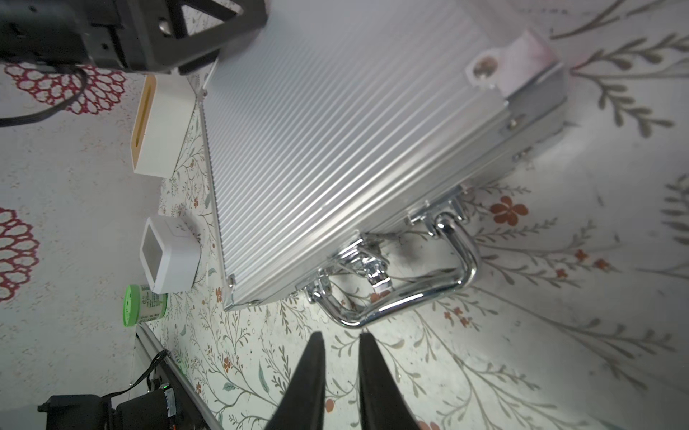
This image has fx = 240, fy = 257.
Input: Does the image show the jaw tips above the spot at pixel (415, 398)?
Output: Yes.
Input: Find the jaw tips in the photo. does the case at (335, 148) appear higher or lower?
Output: The case at (335, 148) is higher in the photo.
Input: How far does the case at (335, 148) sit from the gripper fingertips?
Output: 82 mm, roughly.
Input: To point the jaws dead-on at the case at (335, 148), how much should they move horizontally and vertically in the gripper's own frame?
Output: It's 4 mm to the left and 61 mm up.
